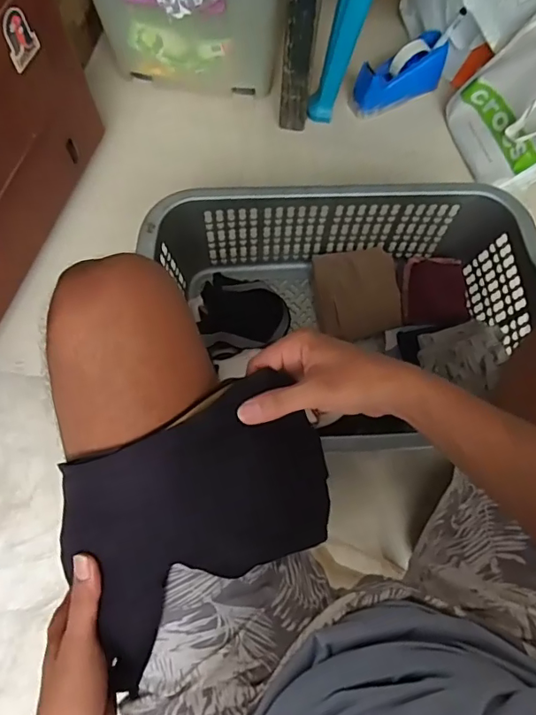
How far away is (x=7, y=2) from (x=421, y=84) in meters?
0.771

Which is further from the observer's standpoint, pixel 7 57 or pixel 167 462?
pixel 7 57

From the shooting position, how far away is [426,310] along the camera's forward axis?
3.039 ft

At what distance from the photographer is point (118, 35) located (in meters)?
0.977

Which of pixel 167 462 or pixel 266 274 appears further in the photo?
pixel 266 274

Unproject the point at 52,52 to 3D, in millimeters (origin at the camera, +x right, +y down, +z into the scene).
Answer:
(-332, -470, 783)

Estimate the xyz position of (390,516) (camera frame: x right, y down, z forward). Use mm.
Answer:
(206, 267, 855)

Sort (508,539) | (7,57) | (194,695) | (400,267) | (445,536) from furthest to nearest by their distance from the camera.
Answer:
1. (400,267)
2. (7,57)
3. (445,536)
4. (508,539)
5. (194,695)

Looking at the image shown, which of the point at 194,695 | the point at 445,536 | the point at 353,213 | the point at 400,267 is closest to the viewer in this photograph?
the point at 194,695

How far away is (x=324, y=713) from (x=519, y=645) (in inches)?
6.86

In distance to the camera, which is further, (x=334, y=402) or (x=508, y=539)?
(x=508, y=539)

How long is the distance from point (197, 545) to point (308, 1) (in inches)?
32.52

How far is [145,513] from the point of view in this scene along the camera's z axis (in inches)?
14.44

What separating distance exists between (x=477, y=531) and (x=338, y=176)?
0.918 metres

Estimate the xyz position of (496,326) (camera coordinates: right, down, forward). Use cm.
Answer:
(38.7, -5.2, 85.8)

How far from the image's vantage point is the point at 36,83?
779 mm

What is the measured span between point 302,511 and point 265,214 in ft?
1.862

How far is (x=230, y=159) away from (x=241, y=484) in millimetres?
973

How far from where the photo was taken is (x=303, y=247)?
3.089ft

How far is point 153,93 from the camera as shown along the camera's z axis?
1087 mm

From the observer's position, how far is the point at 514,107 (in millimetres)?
945

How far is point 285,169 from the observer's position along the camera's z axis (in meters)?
1.180

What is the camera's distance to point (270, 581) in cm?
40.6
